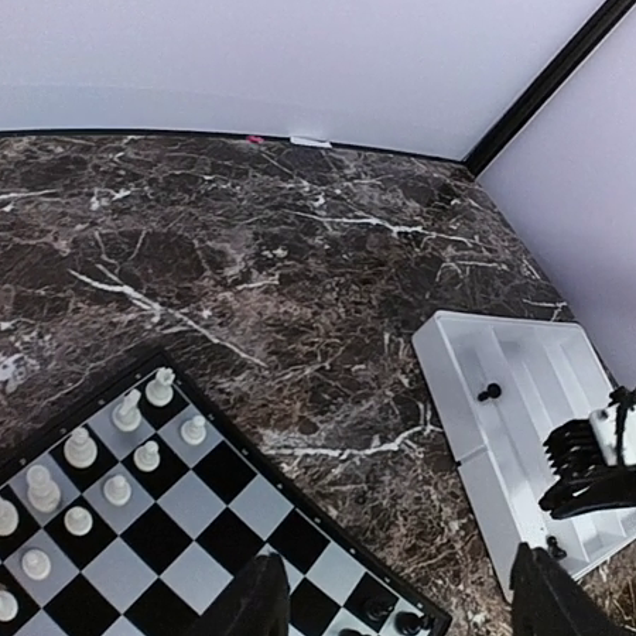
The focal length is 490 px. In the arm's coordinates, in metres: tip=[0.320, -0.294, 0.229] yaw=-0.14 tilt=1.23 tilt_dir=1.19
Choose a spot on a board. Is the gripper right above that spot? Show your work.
Board: pixel (129, 584)
Going straight down, the gripper lands at: (195, 626)
Error right in the picture ≈ -0.043 m
Error up in the picture ≈ 0.014 m
Picture right, in the arm's axes = (cos(yaw), sin(yaw)) = (cos(-0.14), sin(-0.14)) = (0.990, -0.140)
Picture up, in the arm's axes = (-sin(yaw), cos(yaw)) = (0.140, 0.990)
Move = error right × picture right + error up × picture up = -0.043 × (0.990, -0.140) + 0.014 × (0.140, 0.990) = (-0.041, 0.020) m
New position = tip + move = (0.320, -0.294) + (-0.041, 0.020) = (0.279, -0.274) m
Distance to move = √((-0.041)² + 0.020²) = 0.046 m
Lined up (within 0.02 m)? 0.046 ≥ 0.02, so no
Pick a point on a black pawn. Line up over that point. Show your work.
Black pawn: pixel (409, 623)
Going straight down, the gripper lands at: (195, 626)
Error right in the picture ≈ 0.135 m
Error up in the picture ≈ 0.016 m
Picture right, in the arm's axes = (cos(yaw), sin(yaw)) = (cos(-0.14), sin(-0.14)) = (0.990, -0.140)
Picture up, in the arm's axes = (-sin(yaw), cos(yaw)) = (0.140, 0.990)
Move = error right × picture right + error up × picture up = 0.135 × (0.990, -0.140) + 0.016 × (0.140, 0.990) = (0.136, -0.003) m
New position = tip + move = (0.320, -0.294) + (0.136, -0.003) = (0.456, -0.297) m
Distance to move = √(0.136² + (-0.003)²) = 0.136 m
Lined up before the move (within 0.02 m)? 0.136 ≥ 0.02, so no
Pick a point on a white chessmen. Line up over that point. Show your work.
White chessmen: pixel (161, 386)
Going straight down, the gripper lands at: (195, 626)
Error right in the picture ≈ -0.053 m
Error up in the picture ≈ 0.134 m
Picture right, in the arm's axes = (cos(yaw), sin(yaw)) = (cos(-0.14), sin(-0.14)) = (0.990, -0.140)
Picture up, in the arm's axes = (-sin(yaw), cos(yaw)) = (0.140, 0.990)
Move = error right × picture right + error up × picture up = -0.053 × (0.990, -0.140) + 0.134 × (0.140, 0.990) = (-0.034, 0.140) m
New position = tip + move = (0.320, -0.294) + (-0.034, 0.140) = (0.286, -0.154) m
Distance to move = √((-0.034)² + 0.140²) = 0.144 m
Lined up before the move (within 0.02 m)? 0.144 ≥ 0.02, so no
